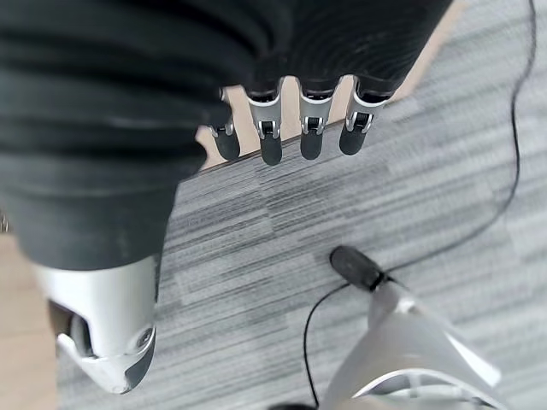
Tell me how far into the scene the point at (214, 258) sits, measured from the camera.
Depth: 615 millimetres.
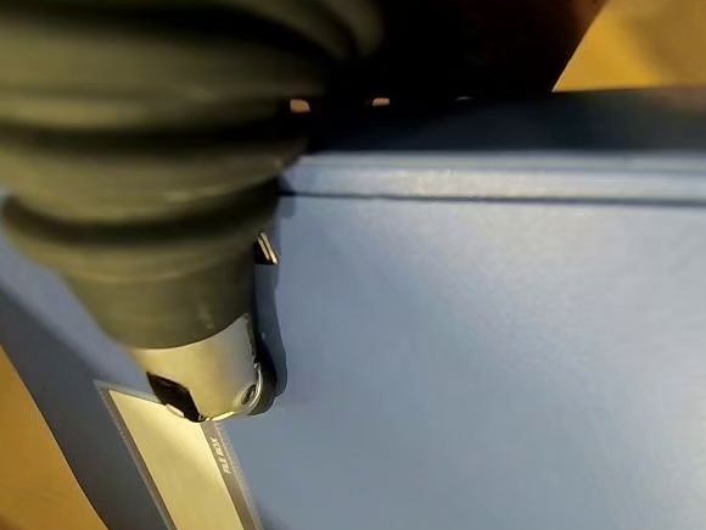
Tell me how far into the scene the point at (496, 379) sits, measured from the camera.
Depth: 79 millimetres.
